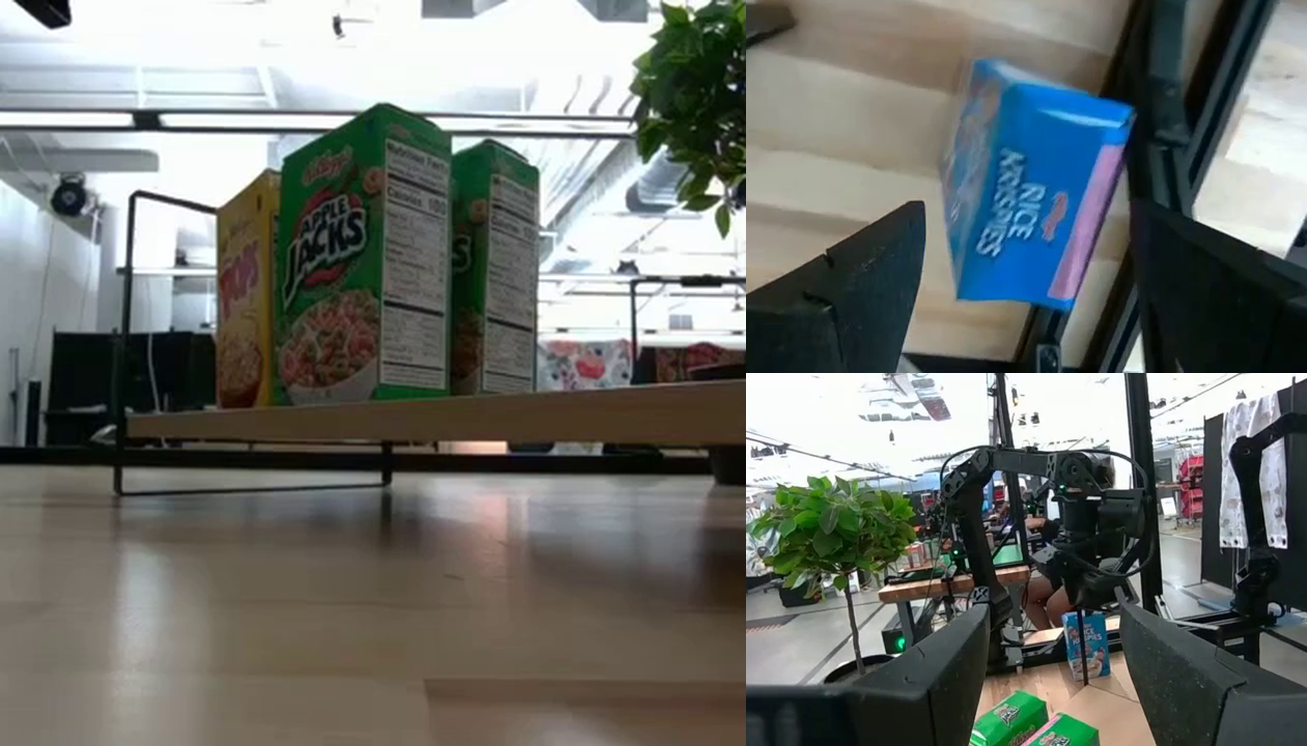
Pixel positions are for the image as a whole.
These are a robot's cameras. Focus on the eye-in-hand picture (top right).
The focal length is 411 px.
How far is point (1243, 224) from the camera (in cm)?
29.7
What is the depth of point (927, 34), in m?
0.226
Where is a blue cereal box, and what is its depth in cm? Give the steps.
Pixel: (1032, 202)
Endpoints: (992, 299), (1056, 85)
Size in the image = √((1056 - 992)² + (299 - 85)²) = 223 px
True size ≈ 7.2 cm
Distance = focal length × true size / size in the image = 411 × 7.2 / 223 = 13.3 cm
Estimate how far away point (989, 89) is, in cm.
14.5
